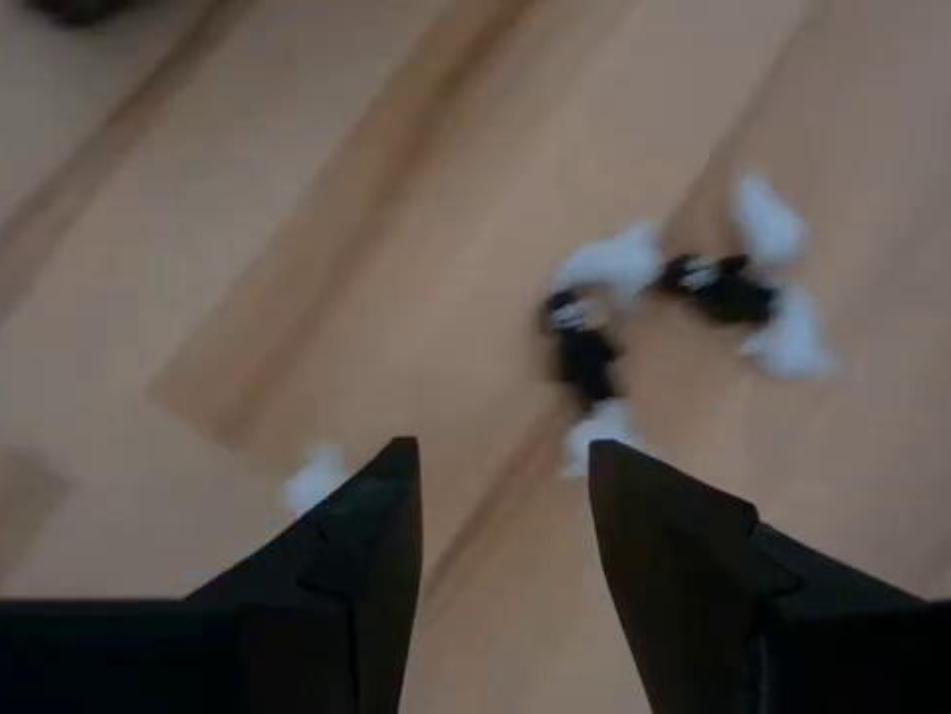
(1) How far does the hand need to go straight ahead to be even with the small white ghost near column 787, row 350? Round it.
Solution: roughly 0.09 meters
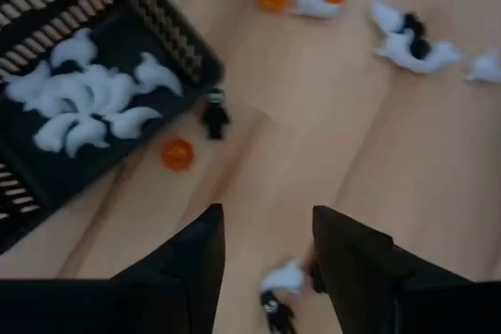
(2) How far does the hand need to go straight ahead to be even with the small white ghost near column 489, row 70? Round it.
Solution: roughly 0.14 meters
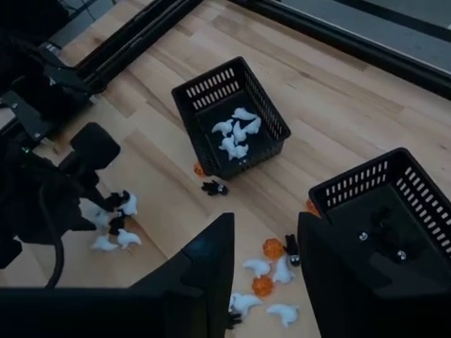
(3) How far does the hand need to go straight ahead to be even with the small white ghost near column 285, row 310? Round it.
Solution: roughly 0.15 meters
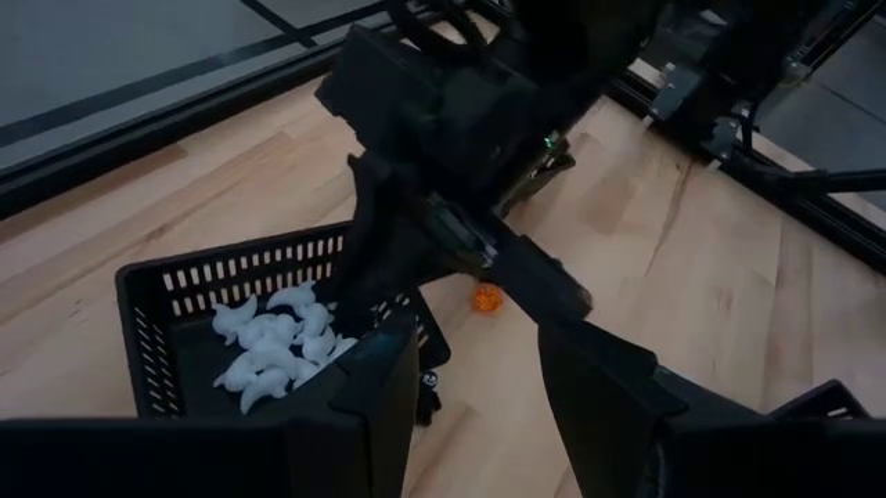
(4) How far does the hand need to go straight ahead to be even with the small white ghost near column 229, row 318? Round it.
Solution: roughly 0.15 meters
